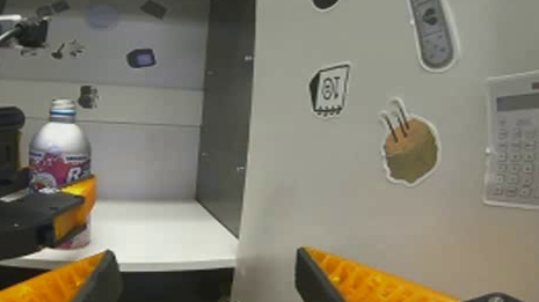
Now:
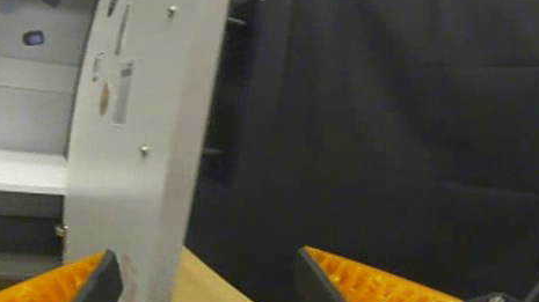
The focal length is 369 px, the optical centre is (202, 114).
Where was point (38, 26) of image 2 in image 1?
[145, 42]
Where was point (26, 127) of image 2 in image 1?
[146, 171]
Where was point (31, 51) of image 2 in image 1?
[141, 75]
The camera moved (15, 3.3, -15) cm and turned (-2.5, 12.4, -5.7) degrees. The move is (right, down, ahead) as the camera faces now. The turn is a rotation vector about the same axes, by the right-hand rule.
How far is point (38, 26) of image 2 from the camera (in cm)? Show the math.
Same point in image 1: (145, 42)
Lens distortion: too large to triangulate
Depth by eye ≈ 77.1 cm
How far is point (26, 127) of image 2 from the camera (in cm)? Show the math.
Same point in image 1: (146, 171)
Lens distortion: too large to triangulate
Depth by eye ≈ 77.4 cm
